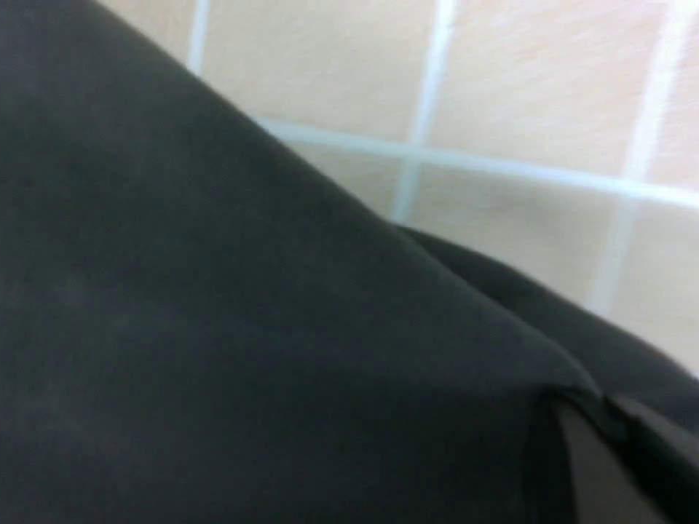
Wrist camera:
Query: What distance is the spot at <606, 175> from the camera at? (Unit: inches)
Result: 5.5
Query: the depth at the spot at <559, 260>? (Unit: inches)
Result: 5.6
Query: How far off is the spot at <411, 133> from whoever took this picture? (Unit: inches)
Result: 5.3
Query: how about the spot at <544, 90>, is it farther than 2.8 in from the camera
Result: Yes.
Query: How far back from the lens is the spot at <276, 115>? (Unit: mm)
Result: 135
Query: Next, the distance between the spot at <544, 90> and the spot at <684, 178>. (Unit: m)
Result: 0.035
